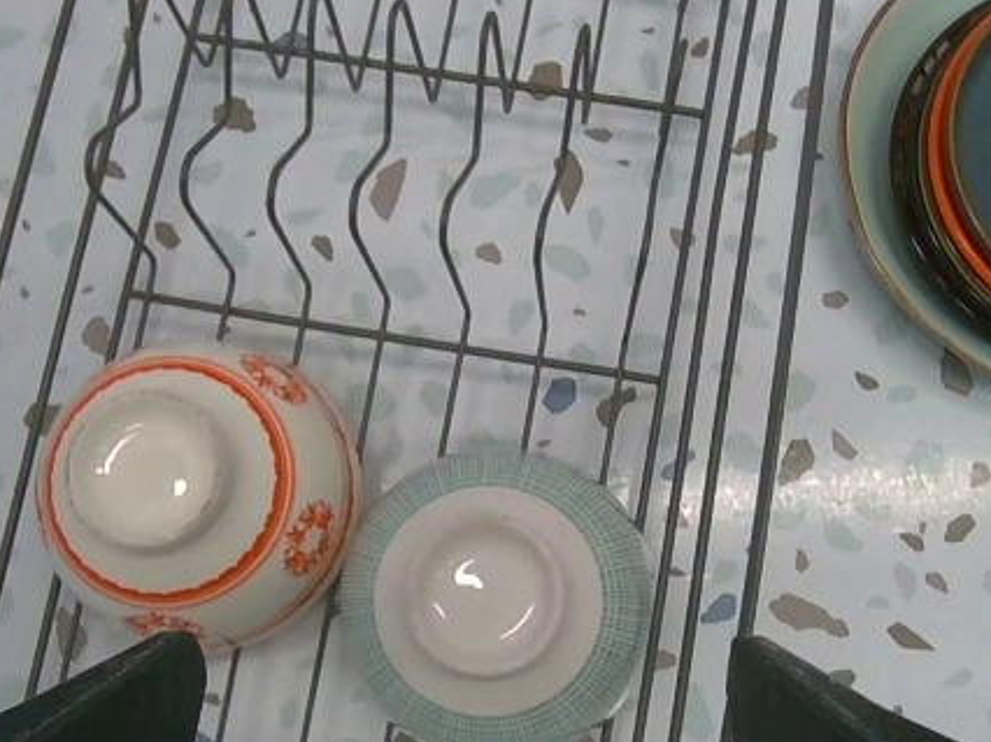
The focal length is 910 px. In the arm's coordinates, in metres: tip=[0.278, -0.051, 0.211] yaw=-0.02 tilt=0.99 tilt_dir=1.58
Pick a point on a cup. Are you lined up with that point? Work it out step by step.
Cup: at (494, 601)
Where the gripper would land, going straight down: (495, 646)
Offset right in the image ≈ 0.000 m
Offset up in the image ≈ 0.013 m
Image right, in the arm's axes = (cos(yaw), sin(yaw)) = (cos(-0.02), sin(-0.02)) = (1.000, -0.020)
Image up, in the arm's axes = (-sin(yaw), cos(yaw)) = (0.020, 1.000)
Move = offset right * image right + offset up * image up = 0.000 * (1.000, -0.020) + 0.013 * (0.020, 1.000) = (0.000, 0.013) m
Goal = tip + move = (0.278, -0.051) + (0.000, 0.013) = (0.278, -0.038) m
Distance to move = sqrt(0.000^2 + 0.013^2) = 0.013 m
Lined up (within 0.02 m)? 0.013 < 0.02, so yes
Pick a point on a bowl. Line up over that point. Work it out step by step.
Bowl: at (196, 494)
Where the gripper would land, going straight down: (495, 646)
Offset right in the image ≈ -0.089 m
Offset up in the image ≈ 0.044 m
Image right, in the arm's axes = (cos(yaw), sin(yaw)) = (cos(-0.02), sin(-0.02)) = (1.000, -0.020)
Image up, in the arm's axes = (-sin(yaw), cos(yaw)) = (0.020, 1.000)
Move = offset right * image right + offset up * image up = -0.089 * (1.000, -0.020) + 0.044 * (0.020, 1.000) = (-0.088, 0.046) m
Goal = tip + move = (0.278, -0.051) + (-0.088, 0.046) = (0.190, -0.005) m
Distance to move = sqrt((-0.088)^2 + 0.046^2) = 0.099 m
Lined up before moving (within 0.02 m)? 0.099 >= 0.02, so no
